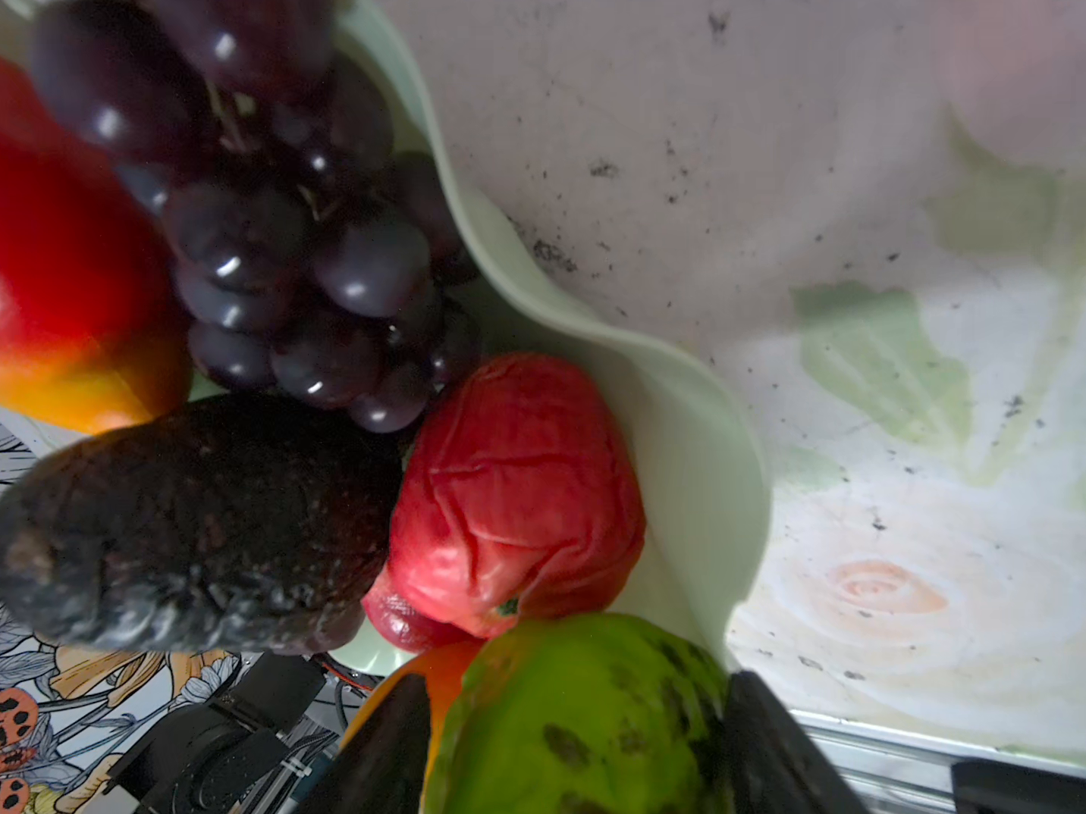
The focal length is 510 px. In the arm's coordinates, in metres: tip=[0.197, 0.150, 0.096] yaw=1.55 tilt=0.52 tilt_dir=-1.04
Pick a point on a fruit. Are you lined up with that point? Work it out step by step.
Fruit: pixel (193, 533)
Where the gripper would land: (634, 550)
Gap right in the image ~ -0.070 m
Gap up in the image ~ 0.024 m
Image right, in the arm's axes = (cos(yaw), sin(yaw)) = (cos(1.55), sin(1.55)) = (0.021, 1.000)
Image up, in the arm's axes = (-sin(yaw), cos(yaw)) = (-1.000, 0.021)
Move = gap right * image right + gap up * image up = -0.070 * (0.021, 1.000) + 0.024 * (-1.000, 0.021) = (-0.025, -0.069) m
New position = tip + move = (0.197, 0.150) + (-0.025, -0.069) = (0.172, 0.081) m
Distance to move = sqrt((-0.025)**2 + (-0.069)**2) = 0.073 m
Lined up (within 0.02 m)? 0.073 >= 0.02, so no
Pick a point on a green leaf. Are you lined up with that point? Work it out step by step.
Green leaf: pixel (871, 359)
Where the gripper would land: (634, 550)
Gap right in the image ~ 0.038 m
Gap up in the image ~ 0.031 m
Image right, in the arm's axes = (cos(yaw), sin(yaw)) = (cos(1.55), sin(1.55)) = (0.021, 1.000)
Image up, in the arm's axes = (-sin(yaw), cos(yaw)) = (-1.000, 0.021)
Move = gap right * image right + gap up * image up = 0.038 * (0.021, 1.000) + 0.031 * (-1.000, 0.021) = (-0.030, 0.039) m
New position = tip + move = (0.197, 0.150) + (-0.030, 0.039) = (0.167, 0.189) m
Distance to move = sqrt((-0.030)**2 + 0.039**2) = 0.049 m
Lined up (within 0.02 m)? 0.049 >= 0.02, so no
